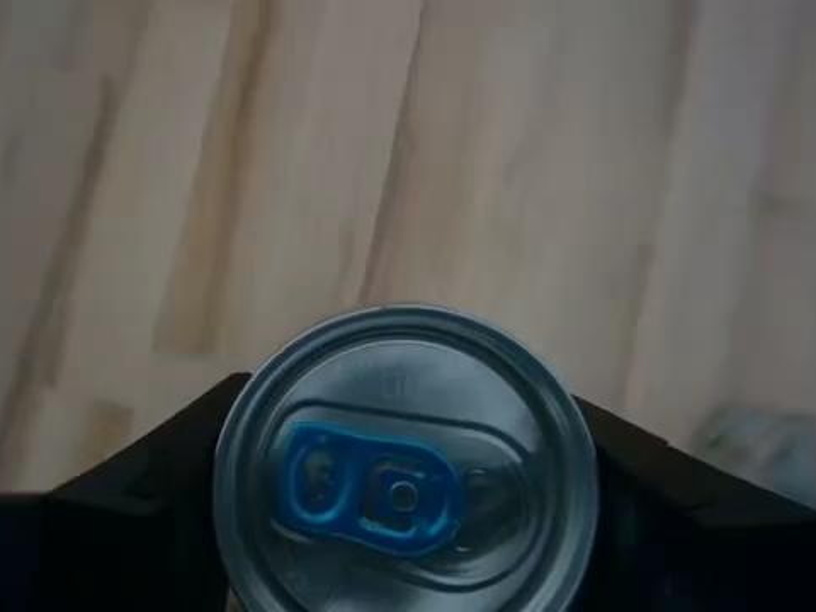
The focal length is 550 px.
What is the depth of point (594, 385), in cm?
27.8
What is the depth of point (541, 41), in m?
0.289
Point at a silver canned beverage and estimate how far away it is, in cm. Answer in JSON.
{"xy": [408, 485], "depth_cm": 7.2}
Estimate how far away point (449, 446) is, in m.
0.074
